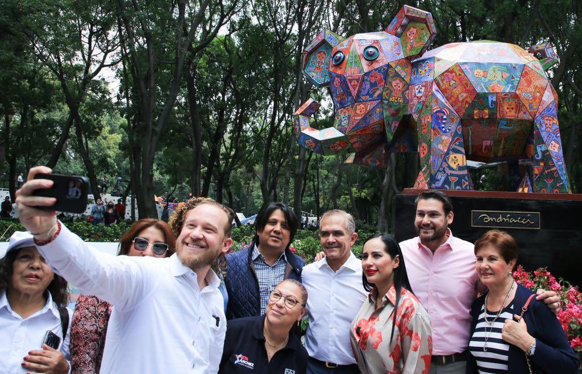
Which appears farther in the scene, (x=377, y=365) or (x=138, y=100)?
(x=138, y=100)

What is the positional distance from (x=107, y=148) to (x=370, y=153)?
38.8 m

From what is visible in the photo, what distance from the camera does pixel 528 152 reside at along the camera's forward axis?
24.8 feet

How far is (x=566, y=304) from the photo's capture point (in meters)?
4.41

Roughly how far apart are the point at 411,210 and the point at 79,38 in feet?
40.0

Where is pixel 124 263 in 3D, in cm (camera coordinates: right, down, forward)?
(-71, 32, 211)

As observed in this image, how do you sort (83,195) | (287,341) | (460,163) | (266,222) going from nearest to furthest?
(83,195)
(287,341)
(266,222)
(460,163)

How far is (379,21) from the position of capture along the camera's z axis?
17531mm

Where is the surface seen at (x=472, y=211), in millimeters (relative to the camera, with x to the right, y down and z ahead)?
(2416, 322, 6637)

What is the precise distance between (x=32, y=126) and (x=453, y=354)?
22632 mm

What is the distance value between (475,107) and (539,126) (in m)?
0.99

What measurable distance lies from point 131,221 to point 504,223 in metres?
15.7

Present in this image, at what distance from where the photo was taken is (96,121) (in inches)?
871

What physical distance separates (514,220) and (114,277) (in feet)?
19.3

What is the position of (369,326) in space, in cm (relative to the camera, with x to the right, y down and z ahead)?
(49, 86, 308)

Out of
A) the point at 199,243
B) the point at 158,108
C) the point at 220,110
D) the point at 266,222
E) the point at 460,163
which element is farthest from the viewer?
the point at 220,110

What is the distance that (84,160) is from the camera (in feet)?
62.8

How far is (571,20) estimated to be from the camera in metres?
15.5

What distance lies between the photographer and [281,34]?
59.8 feet

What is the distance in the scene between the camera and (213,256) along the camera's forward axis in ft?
7.86

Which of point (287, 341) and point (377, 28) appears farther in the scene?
point (377, 28)

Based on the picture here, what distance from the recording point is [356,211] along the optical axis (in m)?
26.8

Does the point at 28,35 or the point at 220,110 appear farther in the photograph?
the point at 220,110
